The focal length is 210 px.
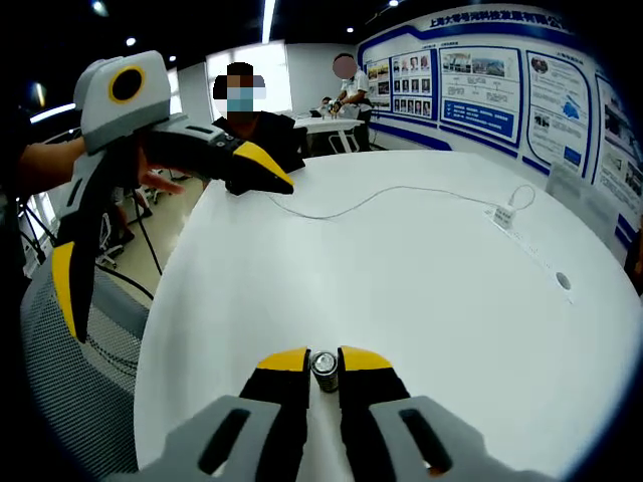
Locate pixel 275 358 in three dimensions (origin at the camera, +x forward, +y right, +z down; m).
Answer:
(0.087, -0.023, 0.051)

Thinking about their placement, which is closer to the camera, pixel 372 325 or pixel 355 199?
pixel 372 325

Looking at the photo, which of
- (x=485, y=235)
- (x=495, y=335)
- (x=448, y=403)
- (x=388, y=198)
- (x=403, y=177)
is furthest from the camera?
(x=403, y=177)

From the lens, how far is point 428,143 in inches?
96.58

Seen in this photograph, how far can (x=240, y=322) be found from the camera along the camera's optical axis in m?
0.194

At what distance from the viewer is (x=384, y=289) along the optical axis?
0.216m

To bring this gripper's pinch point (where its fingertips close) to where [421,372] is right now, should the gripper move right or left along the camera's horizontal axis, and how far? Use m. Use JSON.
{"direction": "right", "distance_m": 0.076}

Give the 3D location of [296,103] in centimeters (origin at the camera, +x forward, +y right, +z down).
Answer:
(359.6, -57.9, -297.9)

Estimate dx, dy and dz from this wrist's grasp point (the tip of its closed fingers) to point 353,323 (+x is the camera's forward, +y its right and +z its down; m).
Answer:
(0.062, 0.022, 0.008)

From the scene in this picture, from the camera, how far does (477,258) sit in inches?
9.32

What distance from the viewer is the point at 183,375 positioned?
14.2cm

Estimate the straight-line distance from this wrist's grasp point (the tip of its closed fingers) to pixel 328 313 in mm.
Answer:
73

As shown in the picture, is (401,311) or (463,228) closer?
(401,311)

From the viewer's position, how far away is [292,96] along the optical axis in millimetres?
3479

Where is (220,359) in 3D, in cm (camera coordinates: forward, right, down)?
(15.9, -9.6, 10.3)

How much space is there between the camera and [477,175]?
512mm

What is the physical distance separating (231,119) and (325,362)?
2.750 ft

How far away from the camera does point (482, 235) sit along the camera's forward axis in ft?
0.904

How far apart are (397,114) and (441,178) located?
324.9cm

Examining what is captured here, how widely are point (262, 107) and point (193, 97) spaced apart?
1.587 meters

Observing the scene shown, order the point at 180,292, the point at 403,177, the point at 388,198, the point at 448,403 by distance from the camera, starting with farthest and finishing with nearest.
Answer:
1. the point at 403,177
2. the point at 388,198
3. the point at 180,292
4. the point at 448,403

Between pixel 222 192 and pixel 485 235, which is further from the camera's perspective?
pixel 222 192

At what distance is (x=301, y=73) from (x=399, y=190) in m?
4.479

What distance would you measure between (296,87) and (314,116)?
1.442m

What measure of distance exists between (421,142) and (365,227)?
3.057m

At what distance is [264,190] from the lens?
134mm

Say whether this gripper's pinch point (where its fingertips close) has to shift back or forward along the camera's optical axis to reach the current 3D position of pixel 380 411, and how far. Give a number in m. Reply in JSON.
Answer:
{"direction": "back", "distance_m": 0.076}
